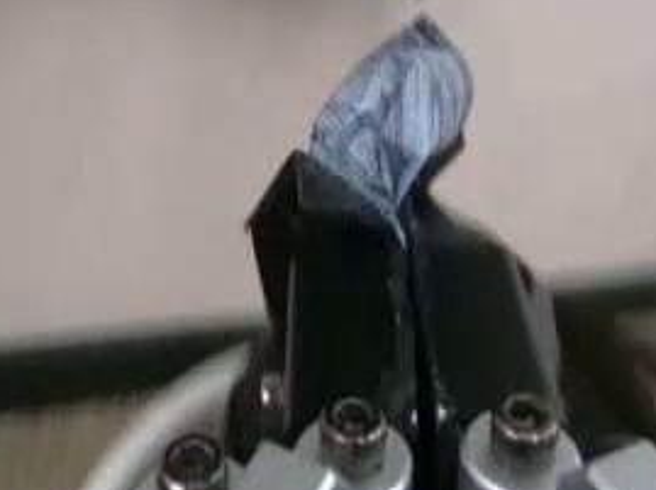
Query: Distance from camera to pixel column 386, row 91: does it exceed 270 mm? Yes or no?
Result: no
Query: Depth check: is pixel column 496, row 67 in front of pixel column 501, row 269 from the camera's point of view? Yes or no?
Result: no
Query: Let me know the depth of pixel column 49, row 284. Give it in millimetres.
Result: 555
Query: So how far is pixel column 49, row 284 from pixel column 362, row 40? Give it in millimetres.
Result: 255
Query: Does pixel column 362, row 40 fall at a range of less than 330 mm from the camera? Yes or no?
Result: no
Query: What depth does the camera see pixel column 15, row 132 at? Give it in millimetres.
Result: 483
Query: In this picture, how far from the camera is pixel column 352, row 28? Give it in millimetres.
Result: 548
